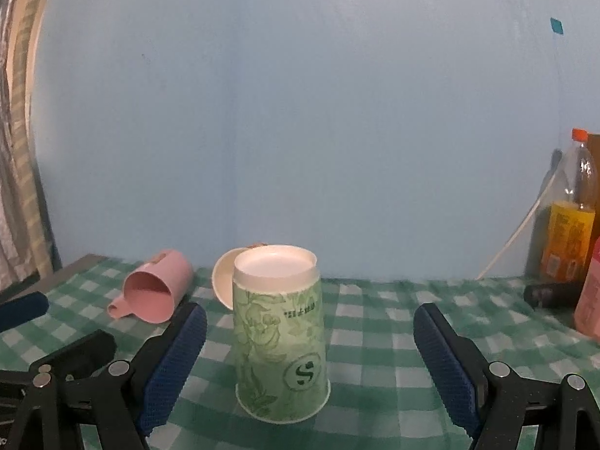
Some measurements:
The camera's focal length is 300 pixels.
(1) If the green patterned paper cup near <283, 385> and the pink cup near <170, 269> swapped places, would the green patterned paper cup near <283, 385> end up farther from the camera than it is now?
[a] yes
[b] no
Solution: a
(2) In a camera frame with z pointing forward, is the z-offset from the green patterned paper cup near <283, 385> to the pink cup near <170, 269> positive or negative?
[a] positive
[b] negative
Solution: a
(3) Measuring each object's horizontal distance from the right edge of the image, which is closer, the pink cup near <170, 269> or the green patterned paper cup near <283, 385>?
[a] the green patterned paper cup
[b] the pink cup
Solution: a
(4) Suppose the pink cup near <170, 269> was accidentally set down in the green patterned paper cup near <283, 385>'s spot. To return it, should it go left or right in this view?
[a] right
[b] left
Solution: b
(5) With y measured downward from the top of the image, whose center has the higher y number, the pink cup near <170, 269> or the green patterned paper cup near <283, 385>?
[a] the green patterned paper cup
[b] the pink cup
Solution: a
